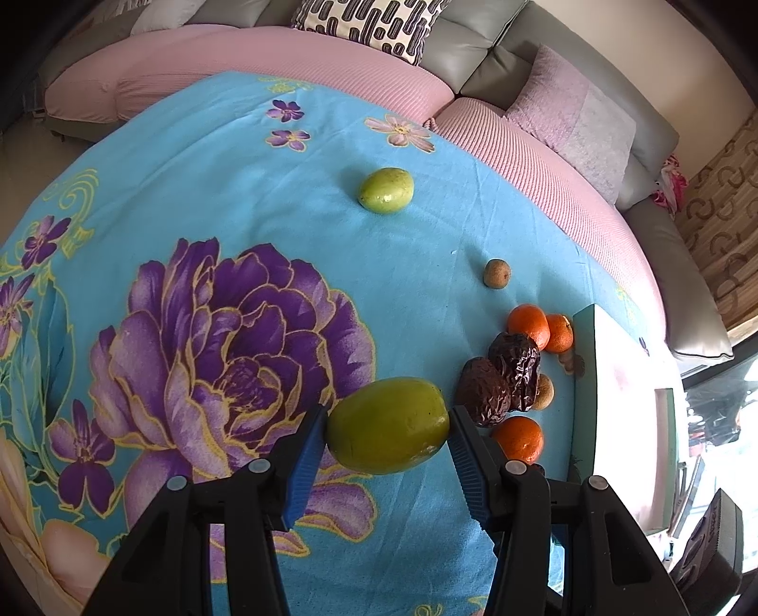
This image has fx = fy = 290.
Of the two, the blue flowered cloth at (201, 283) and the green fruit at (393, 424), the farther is the blue flowered cloth.
